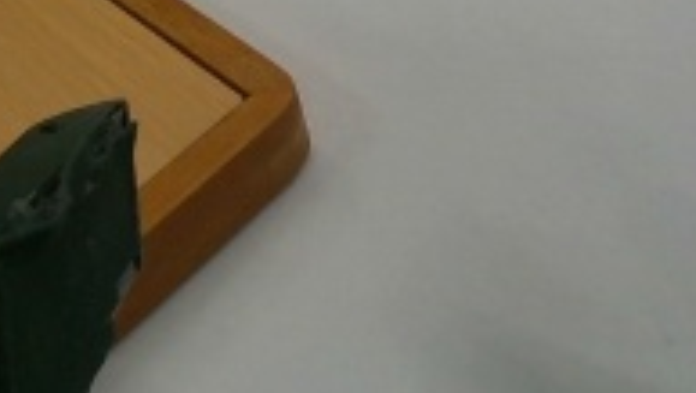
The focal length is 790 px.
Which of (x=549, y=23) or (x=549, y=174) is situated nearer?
(x=549, y=174)

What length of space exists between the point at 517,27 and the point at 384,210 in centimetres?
5.7

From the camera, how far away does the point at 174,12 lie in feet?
0.535

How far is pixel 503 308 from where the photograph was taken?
0.145 meters

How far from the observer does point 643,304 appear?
142 millimetres

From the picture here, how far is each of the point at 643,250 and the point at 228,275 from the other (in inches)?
3.10

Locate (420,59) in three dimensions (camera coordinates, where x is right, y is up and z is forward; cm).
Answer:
(1.7, 3.2, 17.8)

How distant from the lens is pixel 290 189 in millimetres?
164

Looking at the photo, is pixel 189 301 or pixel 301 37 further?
pixel 301 37

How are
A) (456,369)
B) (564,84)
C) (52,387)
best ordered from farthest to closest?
(564,84)
(456,369)
(52,387)

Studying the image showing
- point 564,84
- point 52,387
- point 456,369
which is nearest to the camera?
point 52,387

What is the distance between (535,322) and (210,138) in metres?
0.067

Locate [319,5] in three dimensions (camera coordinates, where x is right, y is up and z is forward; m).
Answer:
(-0.007, 0.047, 0.191)

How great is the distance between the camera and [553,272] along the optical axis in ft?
0.482

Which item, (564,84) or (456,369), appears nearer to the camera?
(456,369)

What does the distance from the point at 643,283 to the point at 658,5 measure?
0.071 meters

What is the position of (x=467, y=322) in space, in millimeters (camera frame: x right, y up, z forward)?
(22, -22, 144)

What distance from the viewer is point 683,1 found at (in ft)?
0.582

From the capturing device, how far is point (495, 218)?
15.4 cm

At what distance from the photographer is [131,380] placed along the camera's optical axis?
0.147 metres

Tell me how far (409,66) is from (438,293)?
0.056 meters

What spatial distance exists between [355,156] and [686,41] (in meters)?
0.079

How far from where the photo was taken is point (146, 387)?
146mm
